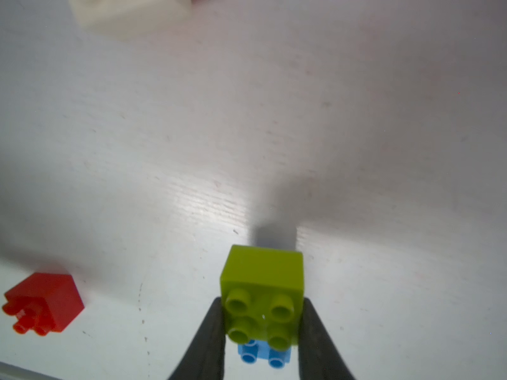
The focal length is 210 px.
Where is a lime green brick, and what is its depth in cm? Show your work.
Pixel: (261, 277)
Opposite edges: (221, 293), (302, 302)
Apparent size = sqrt((302 - 221)^2 + (302 - 293)^2) = 81 px
Physical size ≈ 3.1 cm
Distance from the camera = focal length * physical size / apparent size = 210 * 3.1 / 81 = 8.0 cm
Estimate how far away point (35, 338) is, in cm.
18.6
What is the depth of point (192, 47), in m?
0.095
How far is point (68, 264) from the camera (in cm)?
15.0
